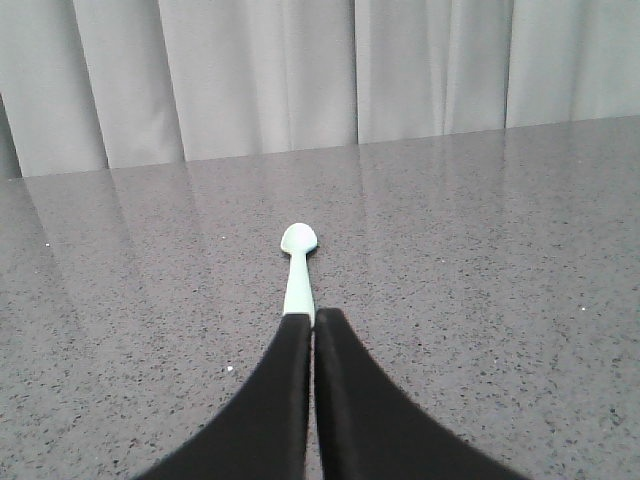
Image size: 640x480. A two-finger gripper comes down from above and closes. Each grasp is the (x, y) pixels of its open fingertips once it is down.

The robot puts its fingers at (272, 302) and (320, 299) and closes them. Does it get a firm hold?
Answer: No

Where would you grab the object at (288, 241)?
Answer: [[278, 267], [321, 264]]

